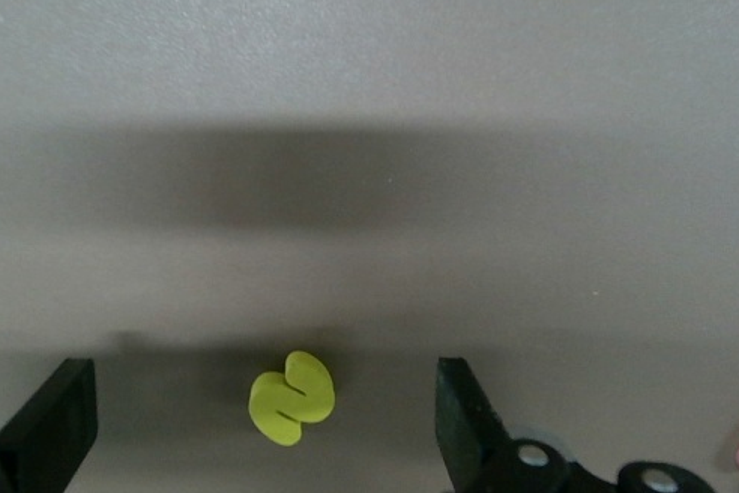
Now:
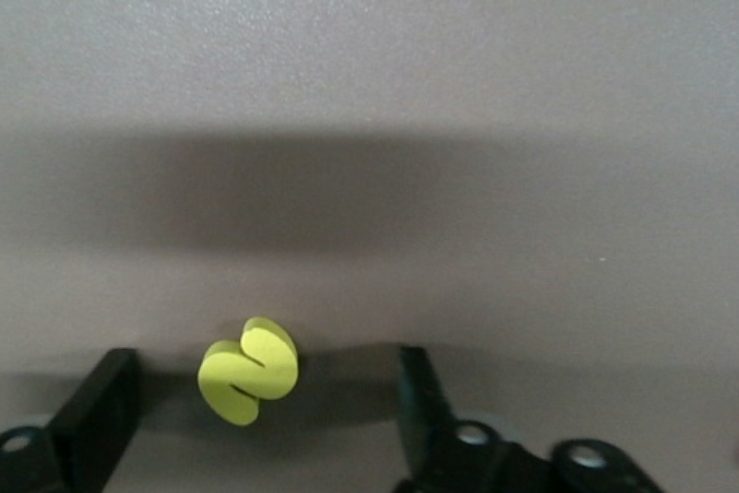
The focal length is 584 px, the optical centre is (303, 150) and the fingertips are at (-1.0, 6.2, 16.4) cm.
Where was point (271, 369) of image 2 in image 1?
[312, 397]
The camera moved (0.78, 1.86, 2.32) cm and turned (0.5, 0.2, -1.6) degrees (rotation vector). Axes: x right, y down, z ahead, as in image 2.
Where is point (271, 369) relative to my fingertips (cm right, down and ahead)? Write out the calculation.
In image 1: (312, 397)
Lens distortion: small
Corrected for the turn = (312, 397) rotated by (-0.5, -0.2, 1.6) degrees = (303, 403)
Shift in y = 403 - 369 = 34 px
Pixels from centre = 403 - 150 = 253 px
Depth = (focal length × move down - pixels from centre × move ahead) / shift = (584 × 1.86 - 253 × 2.32) / 34 = (1086.24 - 586.96) / 34 = 499.28 / 34 = 14.7 cm
Right of the camera = (x - centre x) × depth / focal length = (271 - 303) × 14.7 / 584 = -0.8 cm
Down from the camera = (y - centre y) × depth / focal length = (369 - 150) × 14.7 / 584 = 5.5 cm
From the fingertips = (right, down, depth) - fingertips = (-0.8, 5.5, 14.7) - (-1.0, 6.2, 16.4) = (0.2, -0.7, -1.7) cm
Between the fingers? yes
